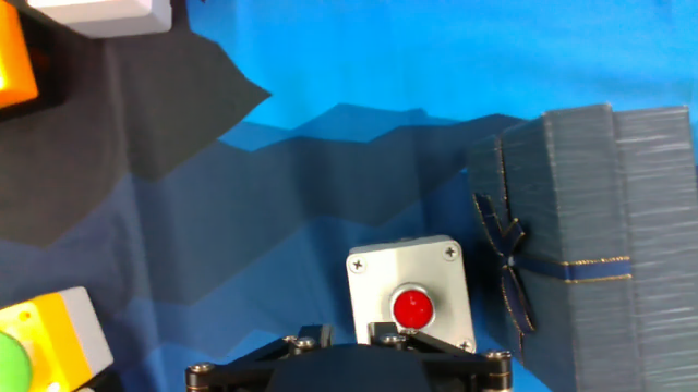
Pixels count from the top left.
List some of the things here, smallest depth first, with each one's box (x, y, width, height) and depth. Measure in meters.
- dark gray gift box: [468, 105, 230, 287], 0.237 m
- white box with red button: [347, 235, 130, 117], 0.309 m
- yellow box with green button: [0, 287, 113, 105], 0.342 m
- yellow box with green button: [0, 0, 39, 109], 0.350 m
- orange and black object: [0, 0, 56, 121], 0.358 m

